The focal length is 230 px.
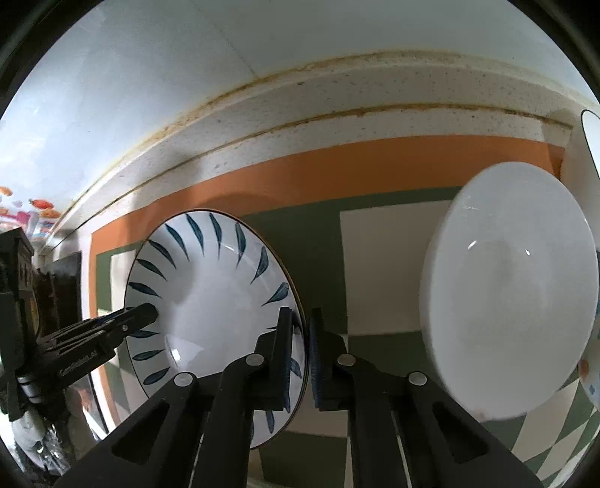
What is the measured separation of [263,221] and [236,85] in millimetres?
104

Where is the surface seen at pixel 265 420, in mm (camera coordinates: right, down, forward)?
(-22, 104, 119)

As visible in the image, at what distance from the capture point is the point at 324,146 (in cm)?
15.7

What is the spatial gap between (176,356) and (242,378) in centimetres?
14.8

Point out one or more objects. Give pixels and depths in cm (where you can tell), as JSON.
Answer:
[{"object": "plain white plate", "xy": [514, 289]}, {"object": "mat", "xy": [375, 263], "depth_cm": 13.8}]

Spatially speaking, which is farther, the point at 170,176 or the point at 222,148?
the point at 170,176

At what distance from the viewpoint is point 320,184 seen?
0.511ft

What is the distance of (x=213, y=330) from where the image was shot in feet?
0.53

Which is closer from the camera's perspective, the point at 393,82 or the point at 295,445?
the point at 393,82

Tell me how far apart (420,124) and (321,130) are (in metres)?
0.08

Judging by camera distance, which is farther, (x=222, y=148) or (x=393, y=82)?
(x=222, y=148)

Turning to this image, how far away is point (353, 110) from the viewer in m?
0.15

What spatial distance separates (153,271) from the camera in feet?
0.56

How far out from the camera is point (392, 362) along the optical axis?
12.7 centimetres

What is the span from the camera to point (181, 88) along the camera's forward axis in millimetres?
117

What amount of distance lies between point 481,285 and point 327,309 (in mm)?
103

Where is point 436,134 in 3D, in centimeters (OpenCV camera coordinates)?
(9.9, -8.8, 13.1)

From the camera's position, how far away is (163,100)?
0.12 meters
